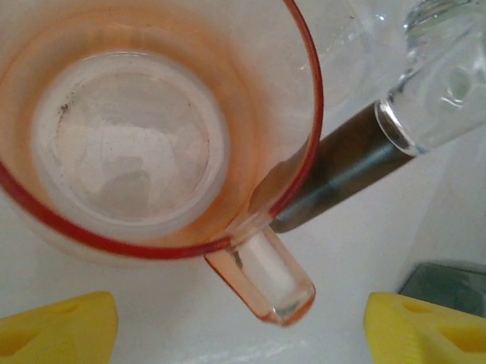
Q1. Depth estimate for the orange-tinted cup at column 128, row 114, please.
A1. About 144 millimeters.

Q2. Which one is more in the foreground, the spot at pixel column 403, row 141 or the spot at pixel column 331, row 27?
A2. The spot at pixel column 403, row 141.

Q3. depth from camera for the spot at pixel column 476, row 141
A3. About 233 millimeters.

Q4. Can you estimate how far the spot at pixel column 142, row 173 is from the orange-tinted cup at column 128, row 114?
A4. About 27 millimeters.

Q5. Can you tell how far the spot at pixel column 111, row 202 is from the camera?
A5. About 140 millimeters.

